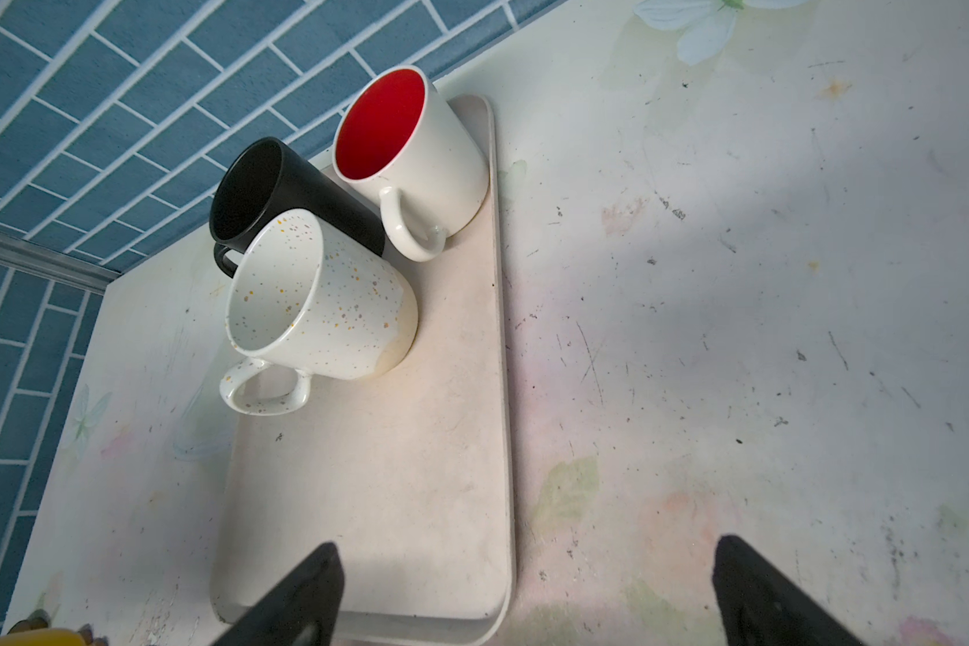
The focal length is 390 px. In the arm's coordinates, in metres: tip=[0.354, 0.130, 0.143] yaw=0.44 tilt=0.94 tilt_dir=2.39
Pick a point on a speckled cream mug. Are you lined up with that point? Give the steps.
Speckled cream mug: at (323, 307)
Spot straight below the gripper: (633, 528)
Offset right in the image ≈ -0.142 m
Offset up in the image ≈ 0.109 m
Image right, in the arm's axes = (cos(yaw), sin(yaw)) = (cos(0.44), sin(0.44)) = (0.905, 0.426)
Image up, in the arm's axes = (-sin(yaw), cos(yaw)) = (-0.426, 0.905)
Move = offset right × image right + offset up × image up = -0.142 × (0.905, 0.426) + 0.109 × (-0.426, 0.905) = (-0.175, 0.038) m
Goal = tip + move = (0.354, 0.130) + (-0.175, 0.038) = (0.179, 0.168) m
Distance to move = √((-0.175)² + 0.038²) = 0.179 m
Lined up (within 0.02 m)? 0.179 ≥ 0.02, so no
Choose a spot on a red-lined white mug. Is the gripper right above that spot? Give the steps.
Red-lined white mug: at (407, 155)
Spot straight below the gripper: (633, 528)
Offset right in the image ≈ -0.096 m
Offset up in the image ≈ 0.199 m
Image right, in the arm's axes = (cos(yaw), sin(yaw)) = (cos(0.44), sin(0.44)) = (0.905, 0.426)
Image up, in the arm's axes = (-sin(yaw), cos(yaw)) = (-0.426, 0.905)
Move = offset right × image right + offset up × image up = -0.096 × (0.905, 0.426) + 0.199 × (-0.426, 0.905) = (-0.172, 0.139) m
Goal = tip + move = (0.354, 0.130) + (-0.172, 0.139) = (0.182, 0.269) m
Distance to move = √((-0.172)² + 0.139²) = 0.221 m
Lined up (within 0.02 m)? 0.221 ≥ 0.02, so no
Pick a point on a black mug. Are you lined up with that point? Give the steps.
Black mug: at (280, 184)
Spot straight below the gripper: (633, 528)
Offset right in the image ≈ -0.195 m
Offset up in the image ≈ 0.205 m
Image right, in the arm's axes = (cos(yaw), sin(yaw)) = (cos(0.44), sin(0.44)) = (0.905, 0.426)
Image up, in the arm's axes = (-sin(yaw), cos(yaw)) = (-0.426, 0.905)
Move = offset right × image right + offset up × image up = -0.195 × (0.905, 0.426) + 0.205 × (-0.426, 0.905) = (-0.264, 0.102) m
Goal = tip + move = (0.354, 0.130) + (-0.264, 0.102) = (0.090, 0.232) m
Distance to move = √((-0.264)² + 0.102²) = 0.283 m
Lined up (within 0.02 m)? 0.283 ≥ 0.02, so no
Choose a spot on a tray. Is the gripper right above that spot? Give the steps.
Tray: at (381, 470)
Spot straight below the gripper: (633, 528)
Offset right in the image ≈ -0.173 m
Offset up in the image ≈ 0.033 m
Image right, in the arm's axes = (cos(yaw), sin(yaw)) = (cos(0.44), sin(0.44)) = (0.905, 0.426)
Image up, in the arm's axes = (-sin(yaw), cos(yaw)) = (-0.426, 0.905)
Move = offset right × image right + offset up × image up = -0.173 × (0.905, 0.426) + 0.033 × (-0.426, 0.905) = (-0.171, -0.044) m
Goal = tip + move = (0.354, 0.130) + (-0.171, -0.044) = (0.183, 0.086) m
Distance to move = √((-0.171)² + (-0.044)²) = 0.177 m
Lined up (within 0.02 m)? 0.177 ≥ 0.02, so no
